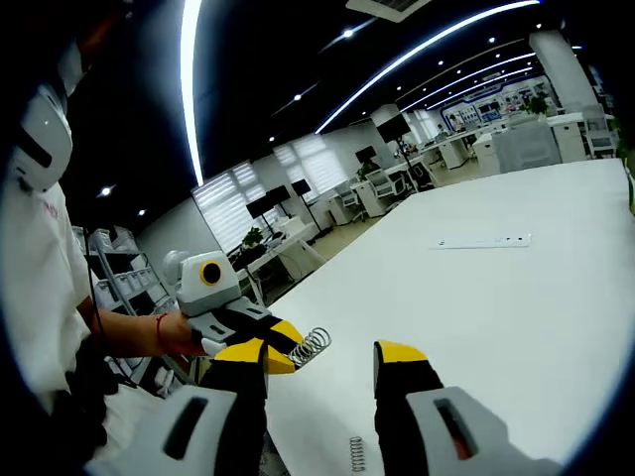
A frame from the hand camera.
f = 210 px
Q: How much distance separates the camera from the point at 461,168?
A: 398.5 centimeters
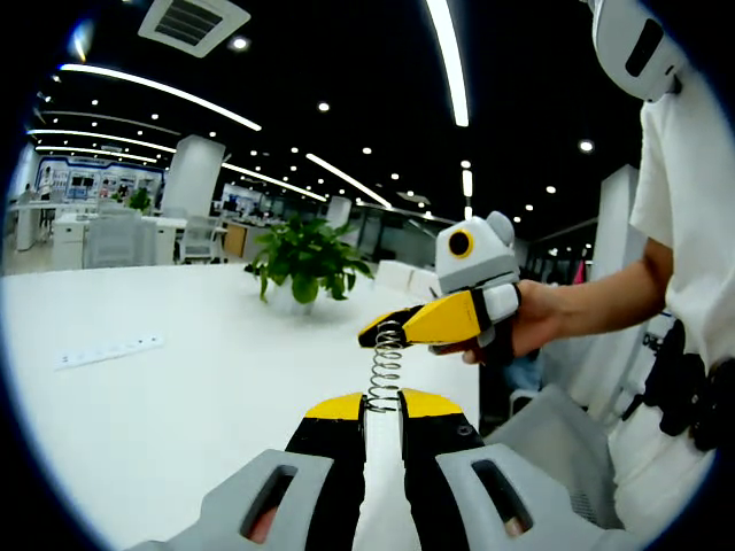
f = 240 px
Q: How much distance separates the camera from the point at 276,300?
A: 70.0 centimeters
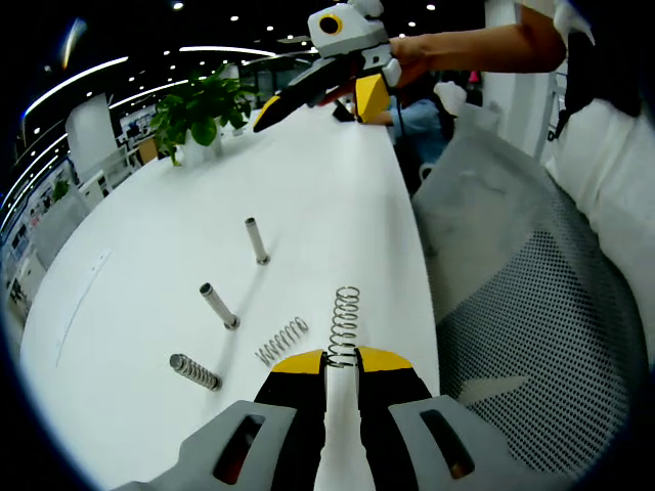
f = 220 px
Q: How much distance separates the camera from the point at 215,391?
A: 13.9 centimeters
